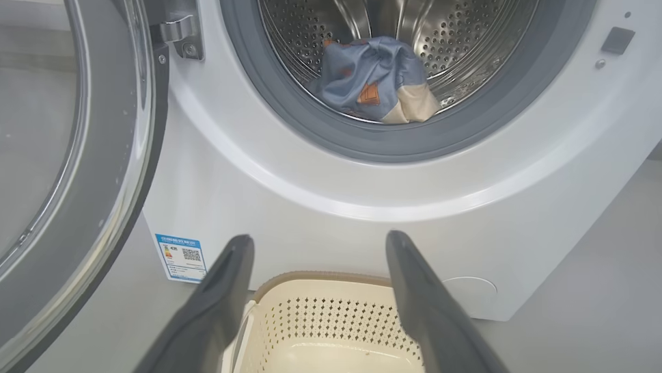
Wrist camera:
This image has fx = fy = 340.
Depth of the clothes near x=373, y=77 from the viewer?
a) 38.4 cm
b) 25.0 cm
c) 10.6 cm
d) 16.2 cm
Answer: a) 38.4 cm
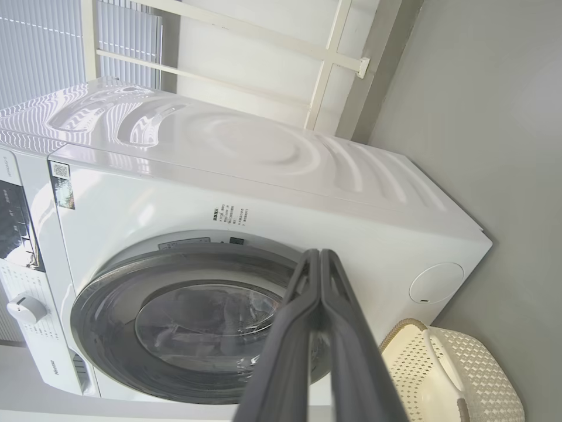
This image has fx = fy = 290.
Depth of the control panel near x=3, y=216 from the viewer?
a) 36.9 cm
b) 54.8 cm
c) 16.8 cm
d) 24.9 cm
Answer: a) 36.9 cm
